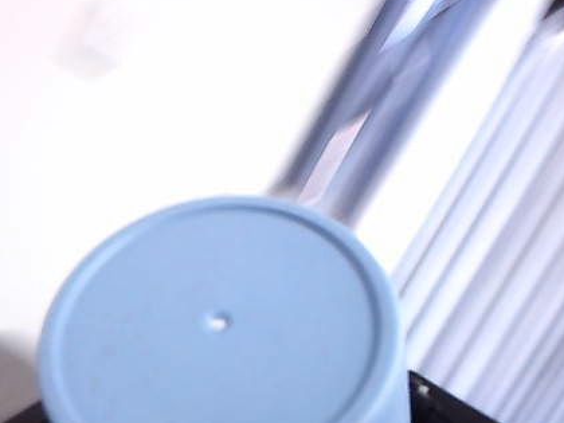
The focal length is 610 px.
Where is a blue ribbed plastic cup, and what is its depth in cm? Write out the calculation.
Pixel: (224, 384)
Opposite edges: (45, 405), (406, 390)
Size in pixels = sqrt((406 - 45)**2 + (405 - 390)**2) = 361 px
Real size ~ 5.4 cm
Distance from the camera = focal length * real size / size in pixels = 610 * 5.4 / 361 = 9.1 cm
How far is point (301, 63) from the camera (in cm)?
137.4
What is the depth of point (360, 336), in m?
0.092
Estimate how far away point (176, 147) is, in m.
1.143
